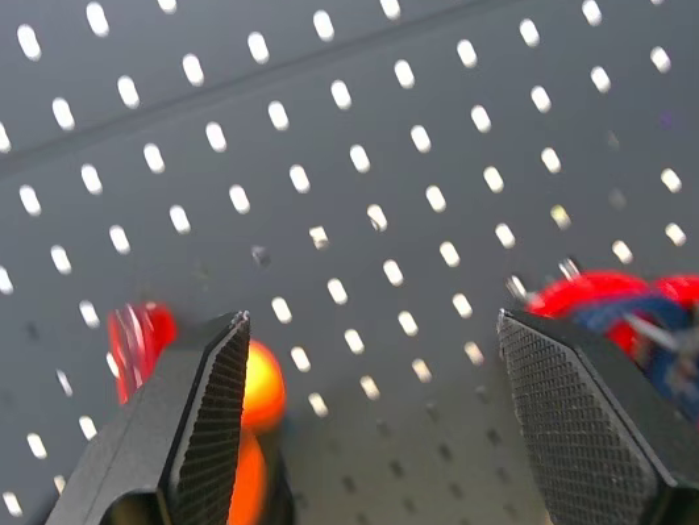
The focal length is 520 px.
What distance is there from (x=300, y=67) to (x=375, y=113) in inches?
1.08

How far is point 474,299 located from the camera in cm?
18.0

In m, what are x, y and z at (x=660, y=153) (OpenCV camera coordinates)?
(0.101, -0.036, 0.172)

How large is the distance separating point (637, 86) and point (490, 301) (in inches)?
3.28

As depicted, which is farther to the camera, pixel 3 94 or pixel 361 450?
pixel 361 450

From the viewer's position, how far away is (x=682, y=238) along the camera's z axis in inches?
6.94

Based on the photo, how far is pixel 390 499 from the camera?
0.197 metres

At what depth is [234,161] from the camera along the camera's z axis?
0.166 meters

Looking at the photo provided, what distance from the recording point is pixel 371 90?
165mm

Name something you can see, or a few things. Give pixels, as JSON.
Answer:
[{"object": "red-handled screwdriver", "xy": [137, 345]}, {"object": "orange-handled screwdriver", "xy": [258, 382]}]

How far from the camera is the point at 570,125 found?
170mm

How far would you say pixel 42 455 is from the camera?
0.576 feet

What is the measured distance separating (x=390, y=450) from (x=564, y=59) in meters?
0.146

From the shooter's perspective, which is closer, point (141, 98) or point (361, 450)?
point (141, 98)

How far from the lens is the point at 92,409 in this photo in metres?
0.174

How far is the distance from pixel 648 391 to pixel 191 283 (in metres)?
0.136

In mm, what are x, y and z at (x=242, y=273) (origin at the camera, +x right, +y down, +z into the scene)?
(-35, 4, 171)
